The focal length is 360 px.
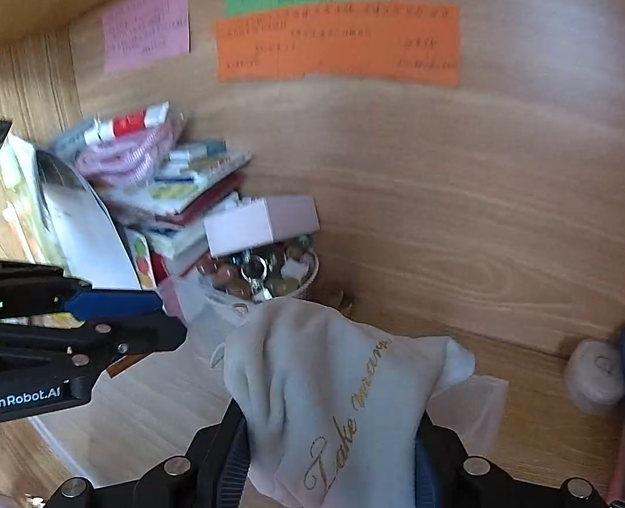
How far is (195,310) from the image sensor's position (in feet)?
1.012

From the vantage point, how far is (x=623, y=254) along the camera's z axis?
199mm

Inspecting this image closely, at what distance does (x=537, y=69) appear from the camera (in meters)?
0.180

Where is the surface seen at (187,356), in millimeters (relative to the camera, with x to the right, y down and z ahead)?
(-116, 91, 304)

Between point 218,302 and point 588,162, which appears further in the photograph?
point 218,302

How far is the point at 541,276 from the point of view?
247 millimetres

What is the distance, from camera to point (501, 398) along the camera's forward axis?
6.23 inches

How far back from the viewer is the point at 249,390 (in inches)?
3.62

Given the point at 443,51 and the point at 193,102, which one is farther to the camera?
the point at 193,102

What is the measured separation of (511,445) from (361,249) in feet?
0.675

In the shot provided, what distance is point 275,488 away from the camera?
3.53 inches

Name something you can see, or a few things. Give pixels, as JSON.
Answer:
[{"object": "bin", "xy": [474, 406]}]

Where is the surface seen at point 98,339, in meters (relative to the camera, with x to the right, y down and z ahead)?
(-0.080, 0.029, 0.113)

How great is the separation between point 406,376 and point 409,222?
0.663 feet

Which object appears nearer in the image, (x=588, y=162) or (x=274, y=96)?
(x=588, y=162)

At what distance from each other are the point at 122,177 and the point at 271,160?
5.22 inches

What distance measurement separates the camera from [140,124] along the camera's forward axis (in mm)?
283

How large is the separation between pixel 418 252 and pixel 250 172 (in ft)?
0.552
